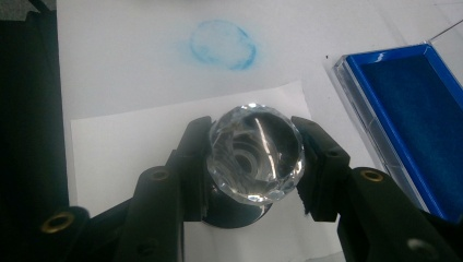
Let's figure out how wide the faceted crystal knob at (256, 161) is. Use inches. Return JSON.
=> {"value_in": 1.3}
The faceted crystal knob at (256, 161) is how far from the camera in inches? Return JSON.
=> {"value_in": 3.4}
